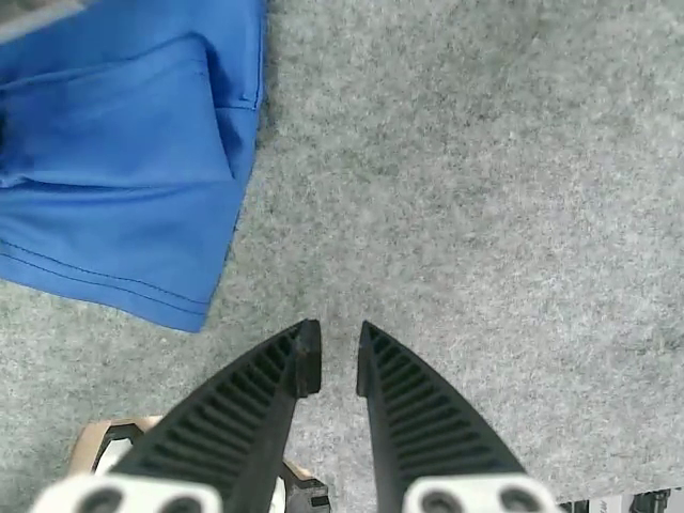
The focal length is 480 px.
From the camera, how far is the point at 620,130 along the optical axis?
0.242m

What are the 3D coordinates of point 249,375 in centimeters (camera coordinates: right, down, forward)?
(-2.3, 2.7, 10.9)

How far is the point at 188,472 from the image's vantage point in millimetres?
80

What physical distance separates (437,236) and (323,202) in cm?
6.1

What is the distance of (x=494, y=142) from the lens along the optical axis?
238 mm

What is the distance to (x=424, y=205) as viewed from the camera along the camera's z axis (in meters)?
0.243

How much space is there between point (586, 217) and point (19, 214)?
0.905 ft

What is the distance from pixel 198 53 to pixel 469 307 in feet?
0.588

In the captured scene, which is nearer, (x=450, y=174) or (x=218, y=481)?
(x=218, y=481)

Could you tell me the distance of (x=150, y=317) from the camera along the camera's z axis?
24.1 cm

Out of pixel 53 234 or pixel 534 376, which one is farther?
pixel 534 376

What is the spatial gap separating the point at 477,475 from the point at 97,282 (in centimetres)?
21.4

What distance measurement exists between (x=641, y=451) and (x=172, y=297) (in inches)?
11.35

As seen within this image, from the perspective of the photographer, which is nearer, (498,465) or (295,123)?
(498,465)

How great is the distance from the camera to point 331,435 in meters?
0.272

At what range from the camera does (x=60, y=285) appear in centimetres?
23.6

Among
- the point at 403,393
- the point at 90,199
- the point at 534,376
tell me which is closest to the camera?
the point at 403,393

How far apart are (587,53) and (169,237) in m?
0.219

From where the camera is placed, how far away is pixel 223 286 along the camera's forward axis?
0.804ft

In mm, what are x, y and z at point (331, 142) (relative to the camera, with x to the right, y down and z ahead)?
(-10, -55, 231)

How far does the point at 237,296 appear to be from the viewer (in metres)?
0.246

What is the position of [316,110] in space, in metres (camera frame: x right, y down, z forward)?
(-0.017, -0.069, 0.227)

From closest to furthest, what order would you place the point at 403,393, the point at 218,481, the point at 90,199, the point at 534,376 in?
the point at 218,481
the point at 403,393
the point at 90,199
the point at 534,376
